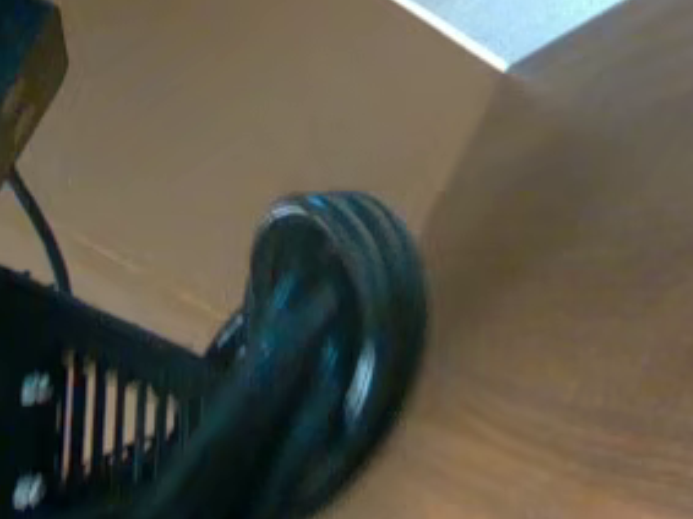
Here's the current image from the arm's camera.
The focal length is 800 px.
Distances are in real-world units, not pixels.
d(the point at (x=393, y=79), the point at (x=397, y=55)) = 2.9 centimeters
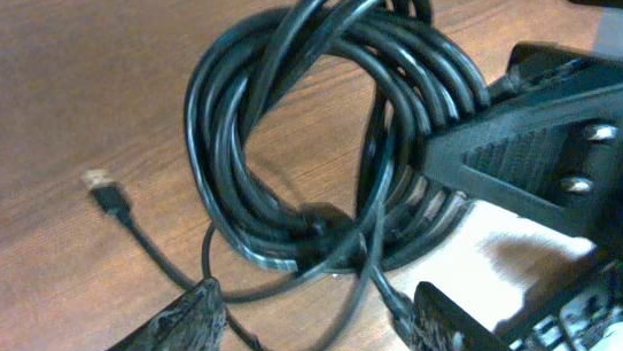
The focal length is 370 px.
d(the point at (x=462, y=47), the point at (x=67, y=200)) = 43.6 centimeters
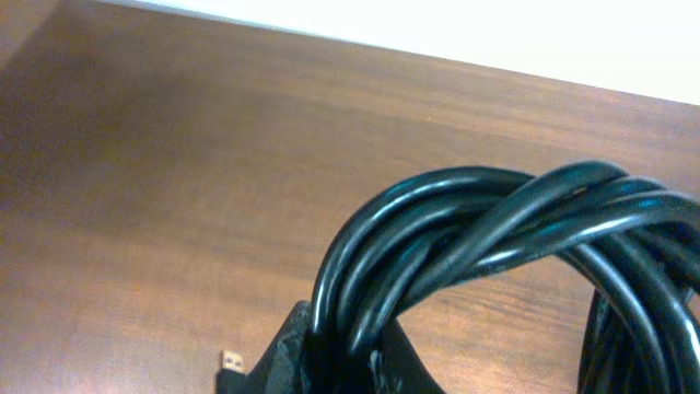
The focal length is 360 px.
d(the point at (x=531, y=327), the point at (x=286, y=256)) = 31.3 centimeters
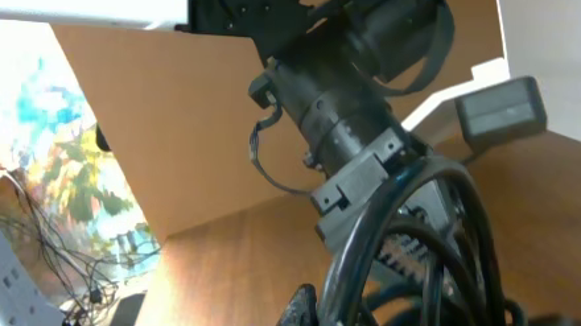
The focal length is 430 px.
d(the point at (x=515, y=291), the point at (x=497, y=97)) = 33.6 centimeters
